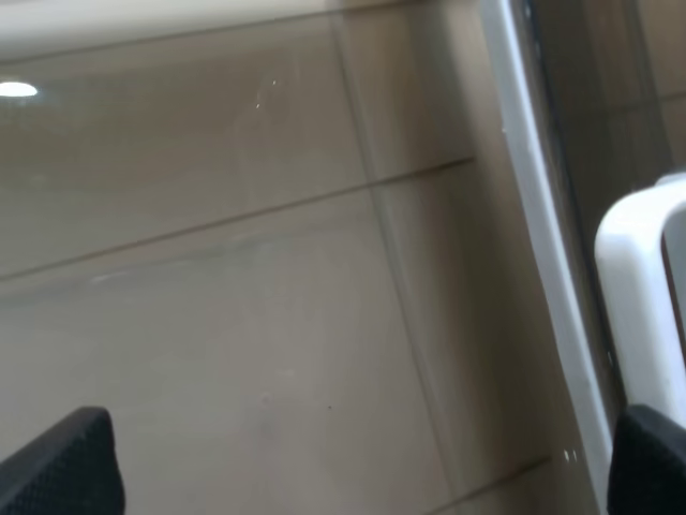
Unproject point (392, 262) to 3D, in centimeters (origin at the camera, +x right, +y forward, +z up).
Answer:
(2.0, 26.9, -0.2)

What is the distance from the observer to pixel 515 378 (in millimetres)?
298

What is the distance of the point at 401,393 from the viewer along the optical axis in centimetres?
27.0

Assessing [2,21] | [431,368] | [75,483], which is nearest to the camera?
[75,483]

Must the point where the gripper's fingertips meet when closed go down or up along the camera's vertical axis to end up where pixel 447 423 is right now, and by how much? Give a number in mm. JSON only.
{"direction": "down", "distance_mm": 40}

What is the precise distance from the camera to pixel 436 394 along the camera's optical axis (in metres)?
0.278

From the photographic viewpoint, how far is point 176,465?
0.245 metres

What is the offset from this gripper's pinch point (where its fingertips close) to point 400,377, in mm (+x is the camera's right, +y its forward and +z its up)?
(20, 150, -19)

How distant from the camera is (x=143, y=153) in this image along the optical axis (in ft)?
0.778

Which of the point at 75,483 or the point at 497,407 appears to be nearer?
the point at 75,483

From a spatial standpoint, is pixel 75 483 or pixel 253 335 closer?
pixel 75 483

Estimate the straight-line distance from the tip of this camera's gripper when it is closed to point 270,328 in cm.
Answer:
13.8

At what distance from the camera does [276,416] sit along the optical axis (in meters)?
0.252

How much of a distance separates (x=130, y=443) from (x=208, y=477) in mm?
32

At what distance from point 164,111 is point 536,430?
21.3 centimetres

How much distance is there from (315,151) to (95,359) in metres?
0.111

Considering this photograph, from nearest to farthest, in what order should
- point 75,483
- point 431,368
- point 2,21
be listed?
1. point 75,483
2. point 2,21
3. point 431,368

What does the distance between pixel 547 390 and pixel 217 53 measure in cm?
20.7

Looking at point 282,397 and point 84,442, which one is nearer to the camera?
point 84,442

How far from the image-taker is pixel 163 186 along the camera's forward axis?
0.240 m

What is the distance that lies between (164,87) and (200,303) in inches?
3.14

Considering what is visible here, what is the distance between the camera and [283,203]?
251mm

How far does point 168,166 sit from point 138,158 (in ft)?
0.035

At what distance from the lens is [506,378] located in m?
0.296

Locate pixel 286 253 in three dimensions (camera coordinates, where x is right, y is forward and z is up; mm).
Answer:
(-23, 256, 2)

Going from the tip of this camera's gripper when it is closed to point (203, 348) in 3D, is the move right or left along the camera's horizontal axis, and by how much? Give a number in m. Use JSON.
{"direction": "left", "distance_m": 0.056}

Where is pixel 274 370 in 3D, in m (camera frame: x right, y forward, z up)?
(-0.027, 0.253, -0.043)
